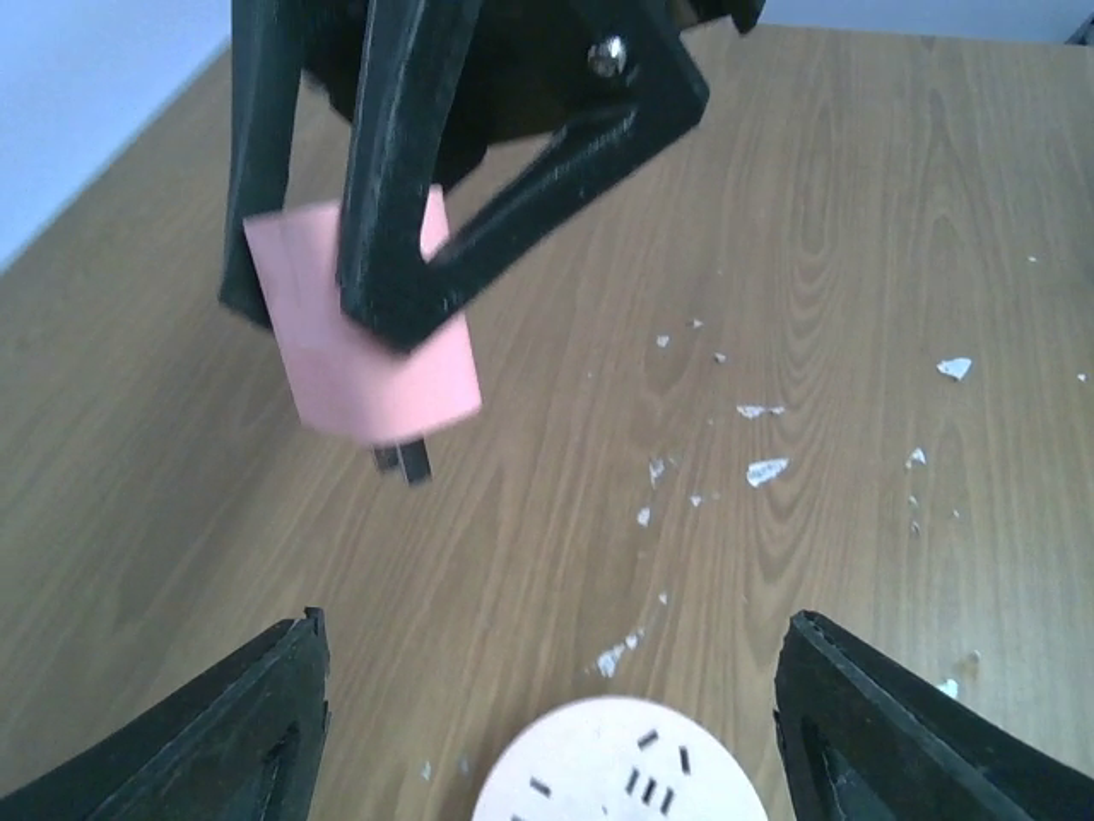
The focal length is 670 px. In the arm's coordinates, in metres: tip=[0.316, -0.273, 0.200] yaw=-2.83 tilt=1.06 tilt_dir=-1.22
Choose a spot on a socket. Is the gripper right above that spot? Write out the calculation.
Socket: at (612, 756)
Where the gripper would land: (587, 789)
Error right in the picture ≈ 0.009 m
Error up in the picture ≈ 0.010 m
Picture right, in the arm's axes = (cos(yaw), sin(yaw)) = (cos(-2.83), sin(-2.83)) = (-0.952, -0.307)
Picture up, in the arm's axes = (-sin(yaw), cos(yaw)) = (0.307, -0.952)
Move = error right × picture right + error up × picture up = 0.009 × (-0.952, -0.307) + 0.010 × (0.307, -0.952) = (-0.005, -0.012) m
Goal = tip + move = (0.316, -0.273) + (-0.005, -0.012) = (0.311, -0.285) m
Distance to move = √((-0.005)² + (-0.012)²) = 0.013 m
Lined up (within 0.02 m)? 0.013 < 0.02, so yes
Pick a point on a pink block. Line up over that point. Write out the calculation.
Pink block: at (370, 394)
Where the gripper would land: (587, 789)
Error right in the picture ≈ -0.031 m
Error up in the picture ≈ 0.046 m
Picture right, in the arm's axes = (cos(yaw), sin(yaw)) = (cos(-2.83), sin(-2.83)) = (-0.952, -0.307)
Picture up, in the arm's axes = (-sin(yaw), cos(yaw)) = (0.307, -0.952)
Move = error right × picture right + error up × picture up = -0.031 × (-0.952, -0.307) + 0.046 × (0.307, -0.952) = (0.044, -0.034) m
Goal = tip + move = (0.316, -0.273) + (0.044, -0.034) = (0.360, -0.307) m
Distance to move = √(0.044² + (-0.034)²) = 0.056 m
Lined up before moving (within 0.02 m)? 0.056 ≥ 0.02, so no
